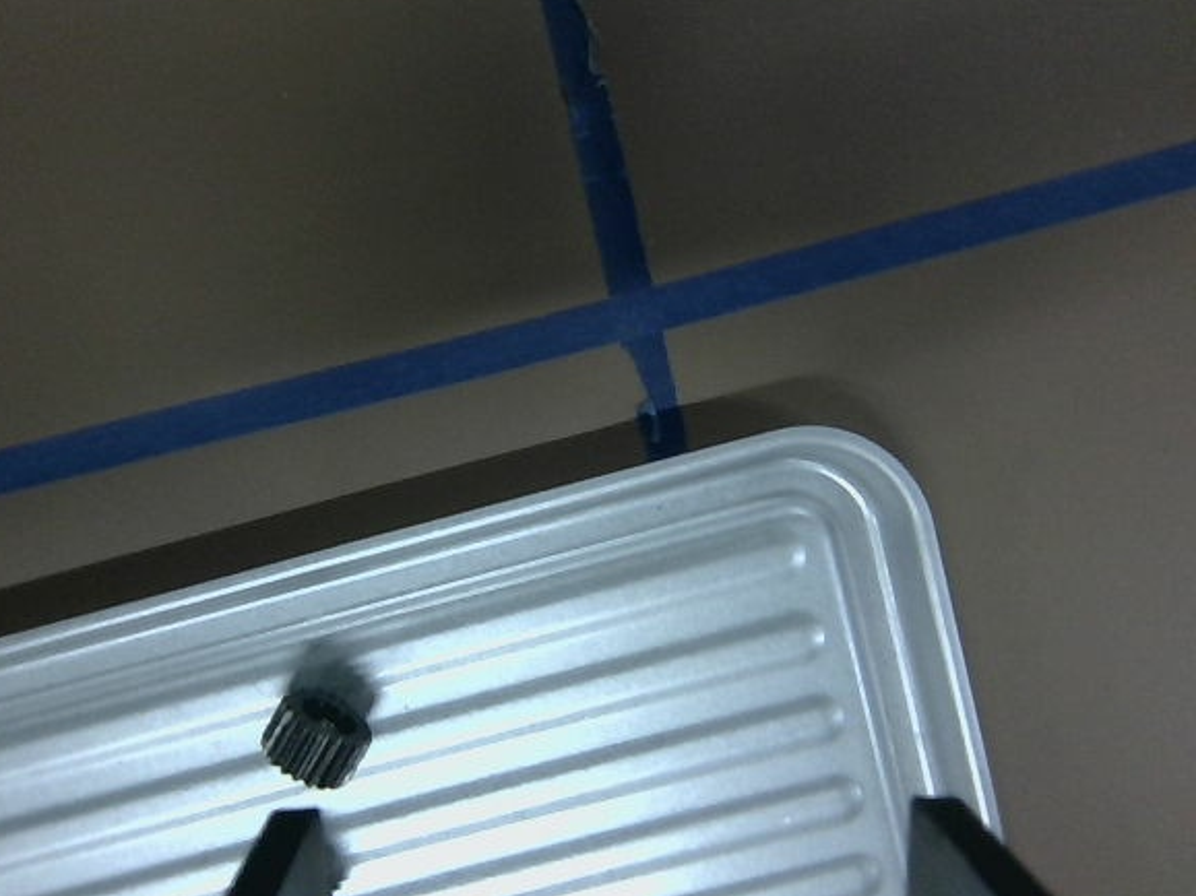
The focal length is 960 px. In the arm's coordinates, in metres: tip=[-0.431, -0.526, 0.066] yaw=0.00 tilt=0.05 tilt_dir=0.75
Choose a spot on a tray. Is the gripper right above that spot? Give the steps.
Tray: at (887, 525)
Going straight down, the gripper lands at: (582, 712)
Gap right in the picture ≈ 0.068 m
Gap up in the picture ≈ 0.043 m
Picture right, in the arm's axes = (cos(yaw), sin(yaw)) = (cos(0.00), sin(0.00)) = (1.000, 0.000)
Picture up, in the arm's axes = (-sin(yaw), cos(yaw)) = (0.000, 1.000)
Move = gap right * picture right + gap up * picture up = 0.068 * (1.000, 0.000) + 0.043 * (0.000, 1.000) = (0.068, 0.043) m
New position = tip + move = (-0.431, -0.526) + (0.068, 0.043) = (-0.363, -0.483) m
Length of the move = sqrt(0.068^2 + 0.043^2) = 0.080 m
Lined up (within 0.02 m)? 0.080 >= 0.02, so no
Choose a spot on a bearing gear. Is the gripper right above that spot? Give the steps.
Bearing gear: at (319, 738)
Going straight down, the gripper lands at: (582, 712)
Gap right in the picture ≈ -0.059 m
Gap up in the picture ≈ 0.000 m
Picture right, in the arm's axes = (cos(yaw), sin(yaw)) = (cos(0.00), sin(0.00)) = (1.000, 0.000)
Picture up, in the arm's axes = (-sin(yaw), cos(yaw)) = (0.000, 1.000)
Move = gap right * picture right + gap up * picture up = -0.059 * (1.000, 0.000) + 0.000 * (0.000, 1.000) = (-0.059, 0.000) m
New position = tip + move = (-0.431, -0.526) + (-0.059, 0.000) = (-0.490, -0.526) m
Length of the move = sqrt((-0.059)^2 + 0.000^2) = 0.059 m
Lined up (within 0.02 m)? 0.059 >= 0.02, so no
